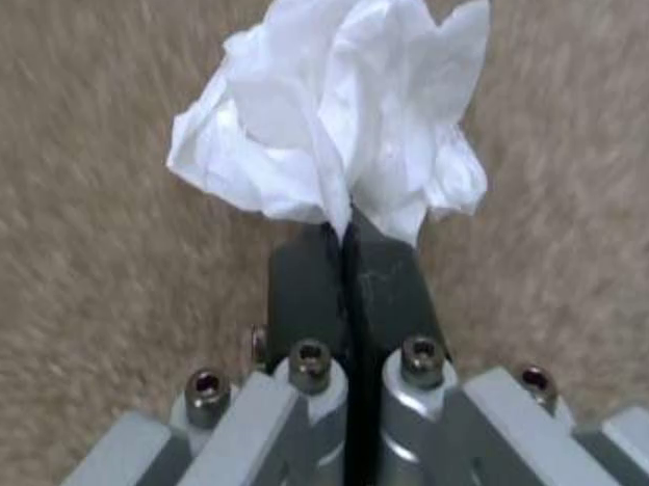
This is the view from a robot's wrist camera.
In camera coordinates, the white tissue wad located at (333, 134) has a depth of 0.127 m.
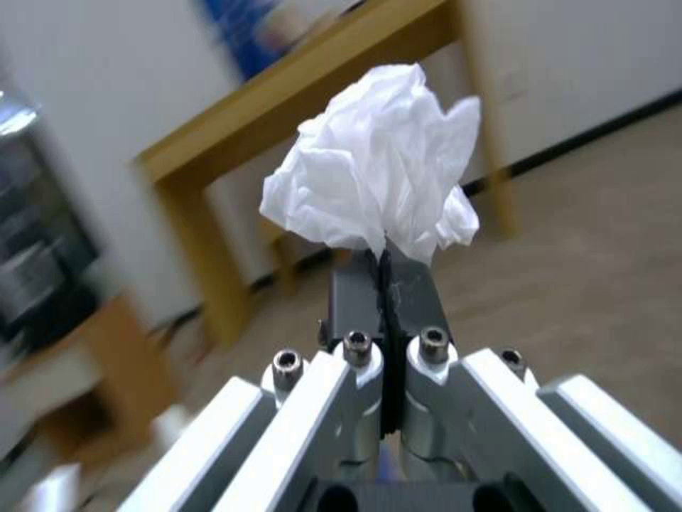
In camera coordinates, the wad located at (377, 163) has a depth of 0.129 m.
